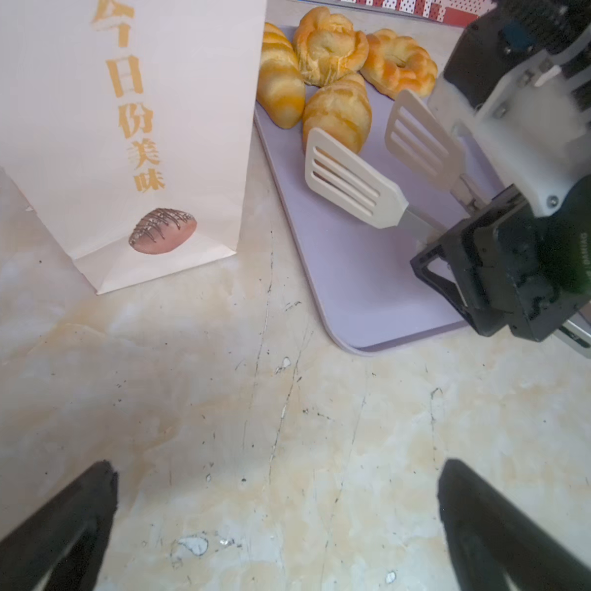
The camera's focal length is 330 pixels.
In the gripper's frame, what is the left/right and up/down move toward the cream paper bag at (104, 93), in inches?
Left: 2.5 in, then up: 3.7 in

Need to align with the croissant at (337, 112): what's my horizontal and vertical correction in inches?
Right: 2.4 in, then up: 3.5 in

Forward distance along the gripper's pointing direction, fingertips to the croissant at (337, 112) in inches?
~11.4 in

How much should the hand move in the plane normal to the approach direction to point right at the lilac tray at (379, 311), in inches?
Right: 3.6 in, then down: 2.1 in

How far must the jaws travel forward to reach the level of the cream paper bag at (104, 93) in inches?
~3.3 in

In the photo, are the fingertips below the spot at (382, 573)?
No

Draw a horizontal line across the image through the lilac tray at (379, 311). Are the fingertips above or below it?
Below

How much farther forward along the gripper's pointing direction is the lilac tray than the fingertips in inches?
~7.3 in

